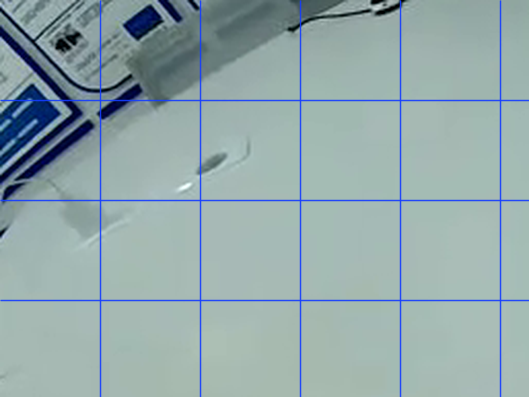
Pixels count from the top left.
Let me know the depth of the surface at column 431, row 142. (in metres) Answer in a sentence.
It's roughly 0.290 meters from the lens.
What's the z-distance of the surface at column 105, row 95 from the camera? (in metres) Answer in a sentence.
That's 2.114 meters.
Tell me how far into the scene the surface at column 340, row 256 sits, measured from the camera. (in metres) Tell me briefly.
Somewhere near 0.243 meters.
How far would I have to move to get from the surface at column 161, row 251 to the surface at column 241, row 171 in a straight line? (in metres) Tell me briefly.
Best guess: 0.110 meters.
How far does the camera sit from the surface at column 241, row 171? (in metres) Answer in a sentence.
It's 0.418 meters away.
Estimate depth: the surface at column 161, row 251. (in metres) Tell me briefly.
Roughly 0.371 meters from the viewpoint.
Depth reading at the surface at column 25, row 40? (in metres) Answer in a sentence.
I'd say 1.899 meters.
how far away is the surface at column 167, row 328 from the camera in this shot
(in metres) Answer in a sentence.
It's 0.269 meters away.
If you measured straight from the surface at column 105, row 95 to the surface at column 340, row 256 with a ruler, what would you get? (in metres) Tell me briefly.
Straight line: 2.122 meters.
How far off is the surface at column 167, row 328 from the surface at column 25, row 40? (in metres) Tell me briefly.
Just about 2.165 meters.
